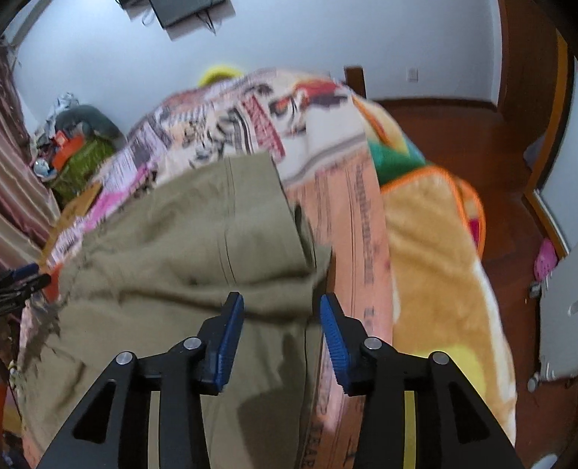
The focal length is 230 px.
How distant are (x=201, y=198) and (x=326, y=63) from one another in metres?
1.369

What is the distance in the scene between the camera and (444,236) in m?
0.191

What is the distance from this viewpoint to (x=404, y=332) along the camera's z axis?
0.515 ft

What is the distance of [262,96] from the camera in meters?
0.438

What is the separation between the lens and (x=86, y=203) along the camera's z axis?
637mm

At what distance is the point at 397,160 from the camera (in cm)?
24.8

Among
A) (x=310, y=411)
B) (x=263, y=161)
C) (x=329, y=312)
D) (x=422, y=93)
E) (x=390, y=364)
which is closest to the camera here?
(x=390, y=364)

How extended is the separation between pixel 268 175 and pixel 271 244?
0.474ft

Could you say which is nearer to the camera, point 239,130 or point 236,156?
point 236,156

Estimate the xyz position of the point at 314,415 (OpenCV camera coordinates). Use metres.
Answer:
(0.020, 0.128, 0.127)

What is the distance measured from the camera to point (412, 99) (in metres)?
1.307

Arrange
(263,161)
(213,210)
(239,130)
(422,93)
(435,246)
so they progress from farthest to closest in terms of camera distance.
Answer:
(422,93) → (239,130) → (263,161) → (213,210) → (435,246)

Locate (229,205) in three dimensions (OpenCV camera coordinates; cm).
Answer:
(-7.2, -3.6, 27.5)

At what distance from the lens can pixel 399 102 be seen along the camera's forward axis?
134.0cm

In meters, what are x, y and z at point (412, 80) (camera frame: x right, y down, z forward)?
(0.872, -1.087, 1.195)

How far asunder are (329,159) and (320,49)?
130.5cm

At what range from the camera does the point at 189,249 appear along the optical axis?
0.190m

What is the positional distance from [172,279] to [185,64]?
1.510 meters

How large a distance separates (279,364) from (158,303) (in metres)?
0.121

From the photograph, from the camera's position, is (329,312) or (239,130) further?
(239,130)

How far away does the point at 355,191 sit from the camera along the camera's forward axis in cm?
24.7

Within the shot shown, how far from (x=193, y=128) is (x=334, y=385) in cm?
60.5

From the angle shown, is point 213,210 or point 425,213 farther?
point 213,210
